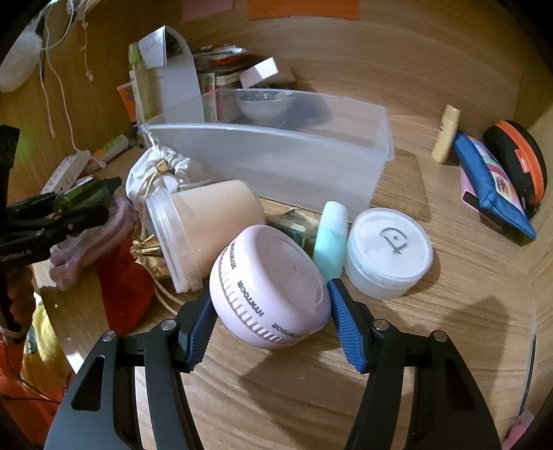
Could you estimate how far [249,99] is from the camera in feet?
0.934

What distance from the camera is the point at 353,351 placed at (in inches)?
2.72

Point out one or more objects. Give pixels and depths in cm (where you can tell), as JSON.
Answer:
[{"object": "clear plastic bin", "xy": [277, 163]}, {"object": "white bowl", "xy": [264, 104], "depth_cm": 28.2}]

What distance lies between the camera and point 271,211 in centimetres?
19.4

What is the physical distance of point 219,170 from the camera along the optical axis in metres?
0.203

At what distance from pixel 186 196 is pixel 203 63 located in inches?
11.14

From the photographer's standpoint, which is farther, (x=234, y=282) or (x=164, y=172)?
(x=164, y=172)

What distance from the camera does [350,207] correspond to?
0.555 feet

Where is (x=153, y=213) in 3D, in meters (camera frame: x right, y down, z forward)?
(-0.065, -0.009, 0.103)

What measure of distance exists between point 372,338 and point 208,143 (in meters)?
0.191

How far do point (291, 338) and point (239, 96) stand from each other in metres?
0.329

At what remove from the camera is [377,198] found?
0.667 ft

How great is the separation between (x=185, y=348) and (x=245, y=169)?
0.519 ft

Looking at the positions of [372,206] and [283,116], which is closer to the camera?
[372,206]

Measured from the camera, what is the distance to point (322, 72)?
0.959 ft

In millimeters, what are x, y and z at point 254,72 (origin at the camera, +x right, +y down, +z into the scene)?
(-31, -257, 278)

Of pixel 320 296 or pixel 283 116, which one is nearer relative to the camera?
pixel 320 296

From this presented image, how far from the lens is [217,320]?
0.415 feet
